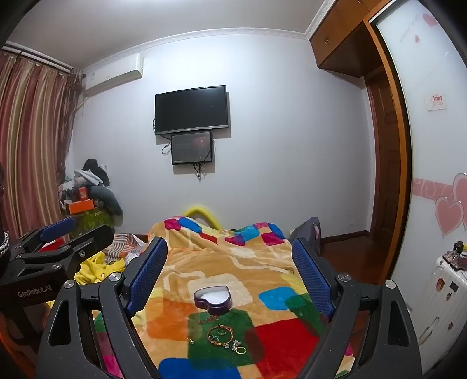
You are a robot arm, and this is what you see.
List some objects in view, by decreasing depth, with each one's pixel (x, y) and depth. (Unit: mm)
1. yellow foam tube: [212, 222]; 1749 mm
2. black flat-screen television: [201, 108]; 1559 mm
3. dark gray bag: [310, 230]; 1529 mm
4. white air conditioner: [130, 68]; 1411 mm
5. orange box: [83, 191]; 1321 mm
6. orange box: [76, 207]; 1264 mm
7. yellow cloth: [94, 269]; 598 mm
8. colorful blanket: [272, 315]; 345 mm

